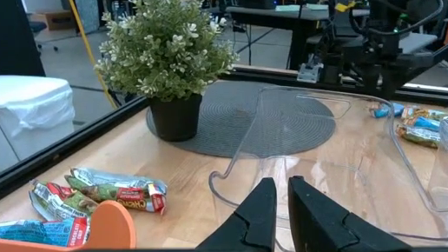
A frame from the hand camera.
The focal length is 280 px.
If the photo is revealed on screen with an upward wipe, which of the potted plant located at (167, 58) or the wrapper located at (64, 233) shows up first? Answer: The wrapper.
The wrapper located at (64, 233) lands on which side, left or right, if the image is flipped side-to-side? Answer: Right.
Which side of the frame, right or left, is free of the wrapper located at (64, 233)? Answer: Right.
